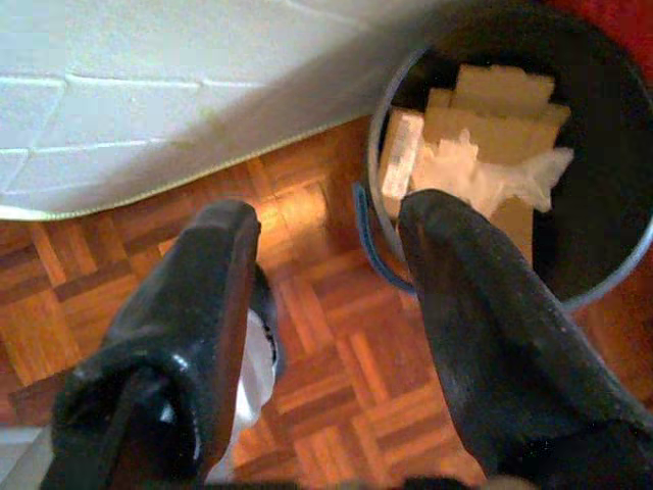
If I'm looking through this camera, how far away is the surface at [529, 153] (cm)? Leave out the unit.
48.4

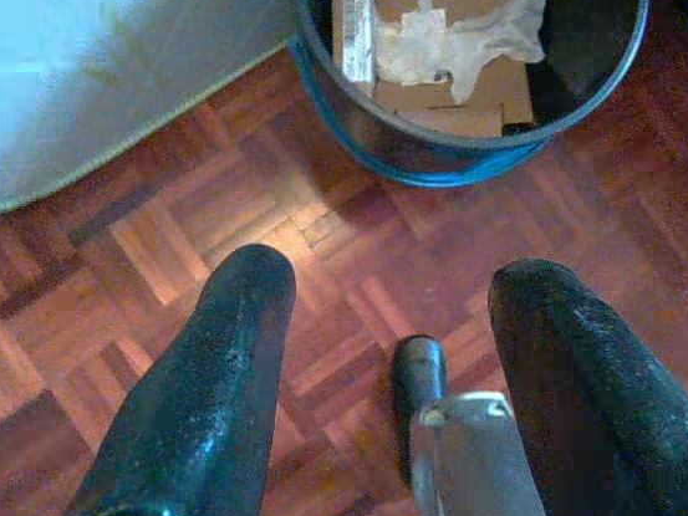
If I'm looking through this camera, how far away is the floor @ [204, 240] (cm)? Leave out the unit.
64.5

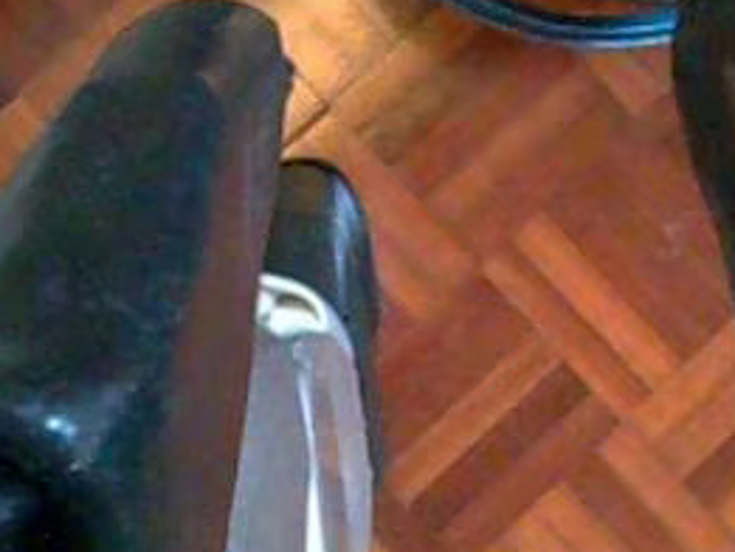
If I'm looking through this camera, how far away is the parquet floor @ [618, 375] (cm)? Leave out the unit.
66.3

